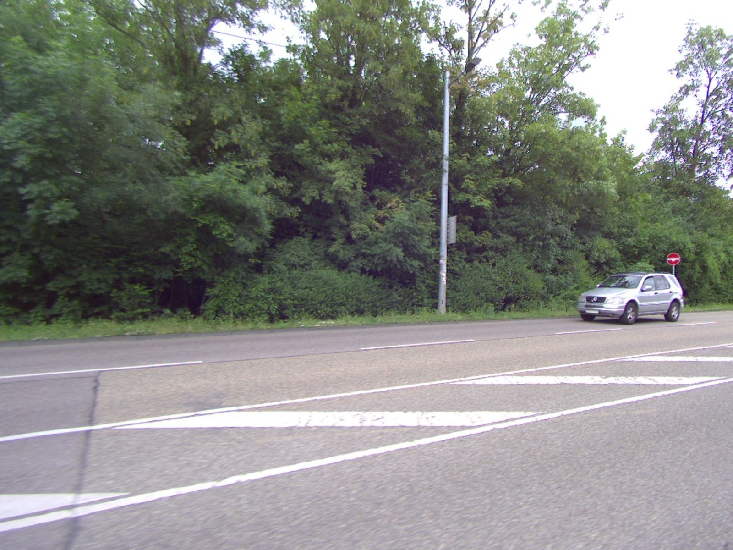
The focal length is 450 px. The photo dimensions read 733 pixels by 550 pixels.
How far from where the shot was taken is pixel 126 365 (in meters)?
7.66

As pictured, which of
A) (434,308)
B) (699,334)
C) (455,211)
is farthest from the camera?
(455,211)

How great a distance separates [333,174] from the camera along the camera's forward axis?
12.8 meters

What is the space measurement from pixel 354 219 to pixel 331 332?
4423mm

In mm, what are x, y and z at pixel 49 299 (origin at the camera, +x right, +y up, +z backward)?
(-9092, -686, -13668)

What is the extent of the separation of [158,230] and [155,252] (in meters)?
0.78

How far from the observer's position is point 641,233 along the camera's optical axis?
71.5ft

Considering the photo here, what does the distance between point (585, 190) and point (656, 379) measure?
16959 millimetres

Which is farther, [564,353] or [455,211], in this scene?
[455,211]

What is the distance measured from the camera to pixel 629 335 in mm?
10500

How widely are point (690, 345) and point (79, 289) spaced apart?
1429 centimetres

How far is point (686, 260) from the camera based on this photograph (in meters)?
23.3

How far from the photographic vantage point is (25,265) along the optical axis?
10919mm

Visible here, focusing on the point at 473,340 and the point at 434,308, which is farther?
the point at 434,308

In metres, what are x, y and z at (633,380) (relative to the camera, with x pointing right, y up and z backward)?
(3.86, -1.47, -6.25)

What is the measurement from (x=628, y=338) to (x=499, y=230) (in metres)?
8.62

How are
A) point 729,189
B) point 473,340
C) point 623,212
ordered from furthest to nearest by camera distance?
point 729,189 > point 623,212 > point 473,340

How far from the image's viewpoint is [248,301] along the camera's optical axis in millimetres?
12605

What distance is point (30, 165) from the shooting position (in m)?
9.54

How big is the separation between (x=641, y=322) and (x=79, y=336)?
14803 millimetres

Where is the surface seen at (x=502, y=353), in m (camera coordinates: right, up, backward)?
(2.58, -1.43, -8.39)

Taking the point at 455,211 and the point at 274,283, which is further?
the point at 455,211

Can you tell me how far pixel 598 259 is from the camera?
76.2 ft
